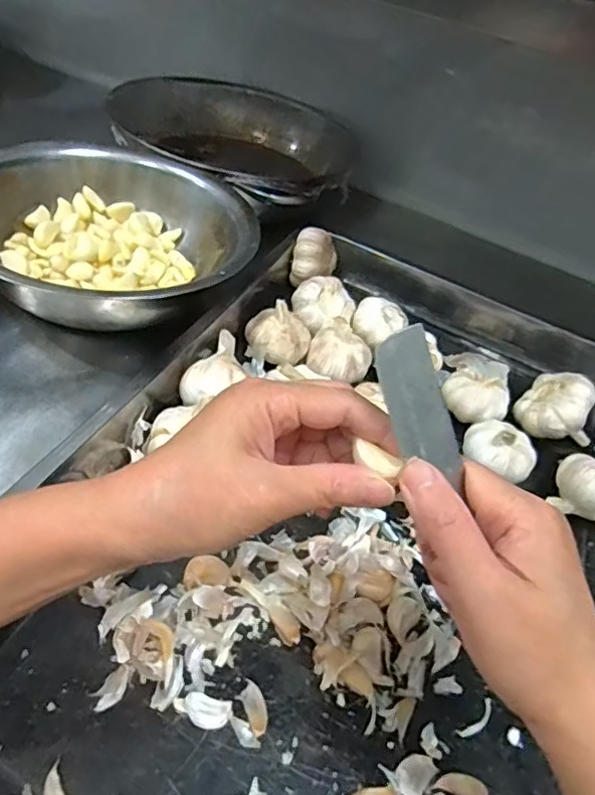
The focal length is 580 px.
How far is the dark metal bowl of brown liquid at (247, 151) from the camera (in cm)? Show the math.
Endpoints: (108, 95), (348, 179)
Real span ≈ 33.1 cm
Apparent span = √((348 − 108)² + (179 − 95)²) = 254 px
Depth = focal length × real span ÷ apparent span = 580 × 33.1 ÷ 254 = 75.6 cm
